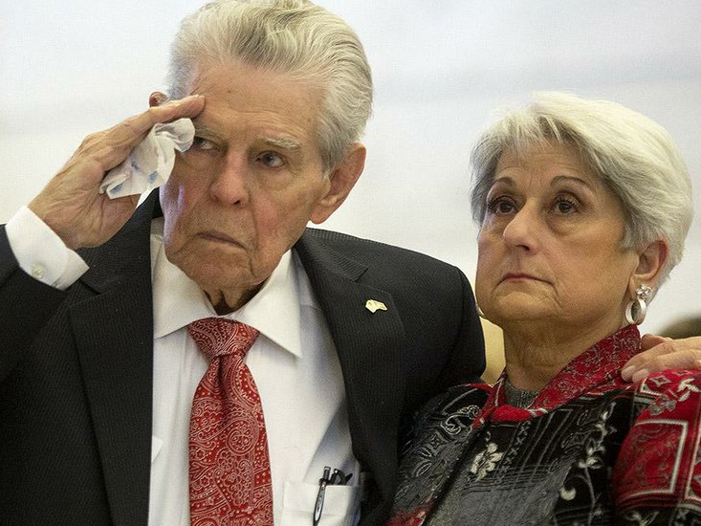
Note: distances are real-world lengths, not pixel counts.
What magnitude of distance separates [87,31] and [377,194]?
1.42 meters

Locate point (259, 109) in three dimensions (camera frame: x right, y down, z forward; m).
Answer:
(-0.19, -0.32, 4.84)

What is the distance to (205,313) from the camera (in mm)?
4978

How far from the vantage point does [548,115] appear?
5.12 m

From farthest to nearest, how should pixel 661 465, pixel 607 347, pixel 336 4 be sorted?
pixel 336 4, pixel 607 347, pixel 661 465

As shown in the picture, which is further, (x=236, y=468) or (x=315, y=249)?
(x=315, y=249)

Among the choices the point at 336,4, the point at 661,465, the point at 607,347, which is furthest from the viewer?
the point at 336,4

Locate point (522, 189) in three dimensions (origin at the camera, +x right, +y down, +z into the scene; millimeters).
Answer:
(379, -161, 5162)

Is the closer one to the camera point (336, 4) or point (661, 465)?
point (661, 465)

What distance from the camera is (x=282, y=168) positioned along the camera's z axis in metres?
5.00

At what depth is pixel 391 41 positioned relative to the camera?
1002cm

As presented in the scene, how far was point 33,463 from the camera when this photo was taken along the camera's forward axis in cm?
442

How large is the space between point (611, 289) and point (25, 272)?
4.61 feet

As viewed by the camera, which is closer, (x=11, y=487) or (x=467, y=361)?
(x=11, y=487)

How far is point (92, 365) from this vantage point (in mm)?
4620

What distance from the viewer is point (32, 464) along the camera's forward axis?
4.42 m

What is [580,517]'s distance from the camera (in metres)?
4.23

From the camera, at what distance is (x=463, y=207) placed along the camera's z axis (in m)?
10.0

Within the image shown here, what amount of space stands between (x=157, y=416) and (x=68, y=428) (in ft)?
1.08

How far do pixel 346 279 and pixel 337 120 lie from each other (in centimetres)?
47

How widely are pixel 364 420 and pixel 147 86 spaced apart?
5.25 m

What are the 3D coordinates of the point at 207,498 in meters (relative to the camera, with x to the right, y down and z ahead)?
(-0.28, 0.46, 4.59)

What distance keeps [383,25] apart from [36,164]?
1.59 metres
